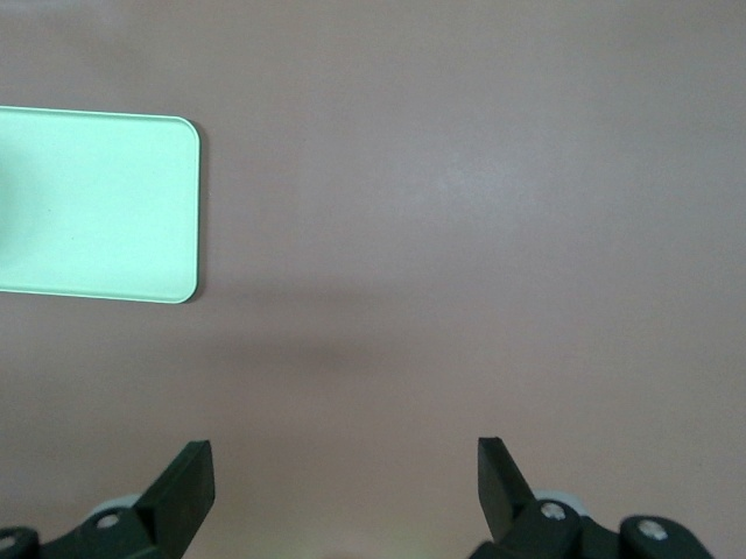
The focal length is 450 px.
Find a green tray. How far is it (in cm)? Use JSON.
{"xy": [99, 186], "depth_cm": 64.7}
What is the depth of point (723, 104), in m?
0.603
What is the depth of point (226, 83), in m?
0.626
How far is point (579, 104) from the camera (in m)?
0.611
